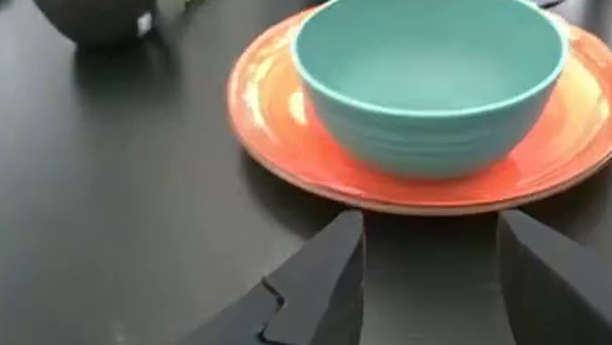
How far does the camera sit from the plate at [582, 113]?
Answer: 0.319 metres.
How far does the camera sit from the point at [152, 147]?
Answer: 0.374 metres.
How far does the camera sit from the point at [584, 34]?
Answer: 0.378 metres.
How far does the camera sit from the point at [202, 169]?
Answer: 0.349 metres.
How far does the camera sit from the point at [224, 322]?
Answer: 0.067 metres.
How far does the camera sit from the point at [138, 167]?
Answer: 0.358 metres.
